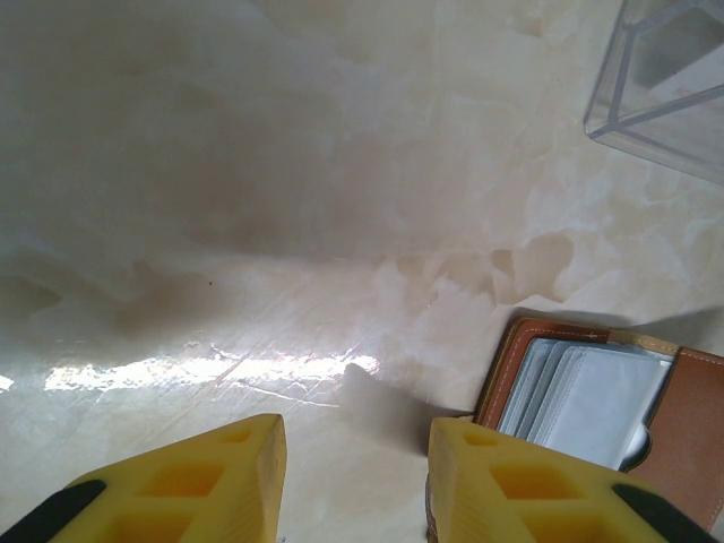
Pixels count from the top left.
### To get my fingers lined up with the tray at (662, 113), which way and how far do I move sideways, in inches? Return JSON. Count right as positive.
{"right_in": 4.4}

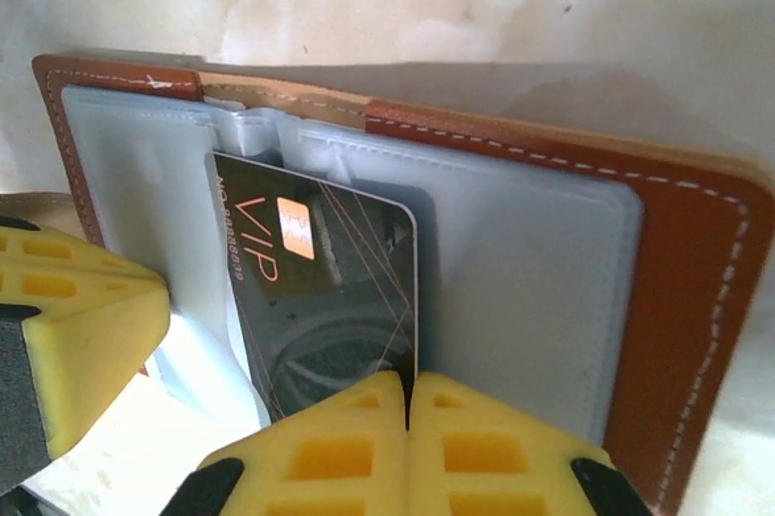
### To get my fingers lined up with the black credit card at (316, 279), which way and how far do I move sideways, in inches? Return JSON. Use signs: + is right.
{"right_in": -0.7}

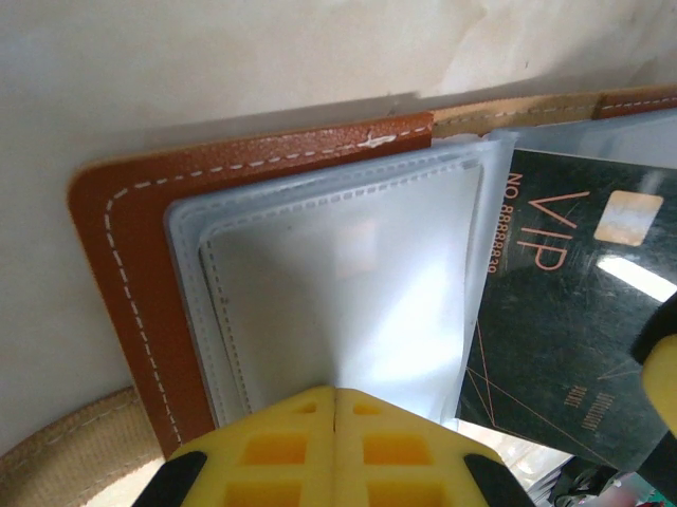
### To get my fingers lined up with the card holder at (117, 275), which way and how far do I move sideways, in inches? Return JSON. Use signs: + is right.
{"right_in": -1.2}

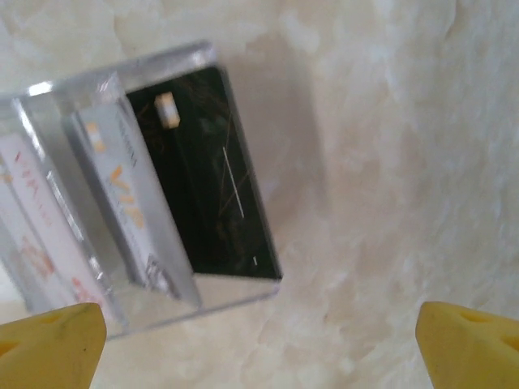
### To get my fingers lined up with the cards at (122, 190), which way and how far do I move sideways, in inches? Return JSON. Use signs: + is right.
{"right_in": -2.2}

